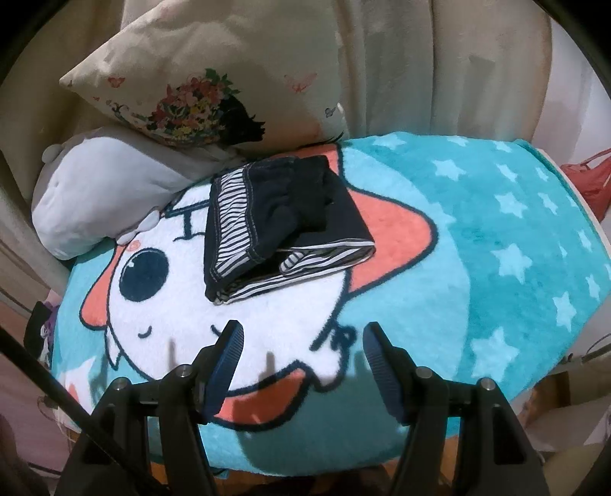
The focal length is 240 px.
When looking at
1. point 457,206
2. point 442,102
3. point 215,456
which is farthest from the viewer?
point 442,102

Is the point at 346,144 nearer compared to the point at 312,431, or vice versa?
the point at 312,431

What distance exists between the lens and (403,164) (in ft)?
0.97

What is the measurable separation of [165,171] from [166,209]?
69 mm

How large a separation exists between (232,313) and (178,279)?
9.5 cm

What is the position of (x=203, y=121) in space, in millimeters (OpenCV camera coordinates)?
(-127, -184, 245)

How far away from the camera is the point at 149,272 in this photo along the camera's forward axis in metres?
0.27

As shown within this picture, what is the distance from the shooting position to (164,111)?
216 mm

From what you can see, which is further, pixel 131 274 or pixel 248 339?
pixel 131 274

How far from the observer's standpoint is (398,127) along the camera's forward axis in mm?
349

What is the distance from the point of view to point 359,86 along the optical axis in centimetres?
28.1

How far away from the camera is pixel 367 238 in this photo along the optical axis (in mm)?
215

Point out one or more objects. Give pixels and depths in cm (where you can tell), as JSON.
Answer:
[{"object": "floral pillow", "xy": [214, 80], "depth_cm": 19.1}, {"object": "teal cartoon blanket", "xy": [496, 236], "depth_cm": 21.0}, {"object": "red bag", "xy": [584, 179]}, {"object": "pale grey plush cushion", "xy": [95, 198]}, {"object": "pants", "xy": [282, 225], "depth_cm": 19.8}]

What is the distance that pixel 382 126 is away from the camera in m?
0.35

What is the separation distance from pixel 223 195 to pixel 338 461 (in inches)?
11.34

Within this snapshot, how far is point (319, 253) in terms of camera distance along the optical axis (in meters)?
0.21

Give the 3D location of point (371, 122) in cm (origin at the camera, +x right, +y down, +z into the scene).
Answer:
(12.1, -24.3, 34.0)

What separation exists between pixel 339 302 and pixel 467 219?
195 millimetres
